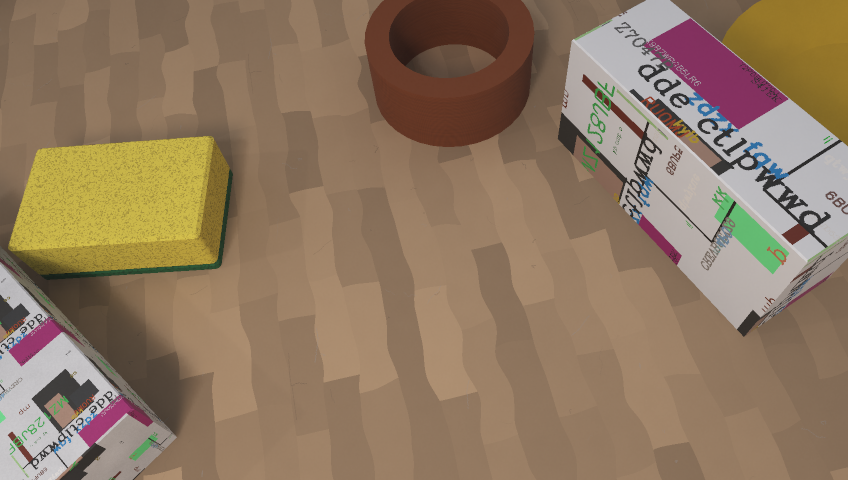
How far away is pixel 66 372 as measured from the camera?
341mm

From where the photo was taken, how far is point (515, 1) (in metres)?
0.452

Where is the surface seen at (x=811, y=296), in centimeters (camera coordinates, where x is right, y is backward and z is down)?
(21.4, -38.8, 3.1)

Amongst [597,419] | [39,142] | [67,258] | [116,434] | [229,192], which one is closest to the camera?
[116,434]

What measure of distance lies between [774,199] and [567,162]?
0.146m

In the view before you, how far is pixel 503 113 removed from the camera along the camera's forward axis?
0.446 meters

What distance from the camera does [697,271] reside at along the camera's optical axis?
0.387m

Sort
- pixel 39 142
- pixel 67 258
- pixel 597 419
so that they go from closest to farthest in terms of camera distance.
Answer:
pixel 597 419 → pixel 67 258 → pixel 39 142

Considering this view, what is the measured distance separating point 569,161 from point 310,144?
0.558 feet

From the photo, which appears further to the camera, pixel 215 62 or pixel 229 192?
pixel 215 62

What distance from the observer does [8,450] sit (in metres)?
0.324

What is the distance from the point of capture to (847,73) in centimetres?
45.8

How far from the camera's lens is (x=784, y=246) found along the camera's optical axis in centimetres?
31.2

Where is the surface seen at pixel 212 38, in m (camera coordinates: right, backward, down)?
(-0.158, -0.525, -0.151)

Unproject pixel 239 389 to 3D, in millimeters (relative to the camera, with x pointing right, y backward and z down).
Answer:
(-102, -387, 82)

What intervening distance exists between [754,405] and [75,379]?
340 mm

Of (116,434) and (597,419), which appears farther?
(597,419)

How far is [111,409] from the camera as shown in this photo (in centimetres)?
33.0

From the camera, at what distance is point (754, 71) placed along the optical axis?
1.174ft

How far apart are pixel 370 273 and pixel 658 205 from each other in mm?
168

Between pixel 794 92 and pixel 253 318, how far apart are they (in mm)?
369

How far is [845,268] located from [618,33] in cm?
18.4

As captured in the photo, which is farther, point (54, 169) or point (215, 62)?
point (215, 62)
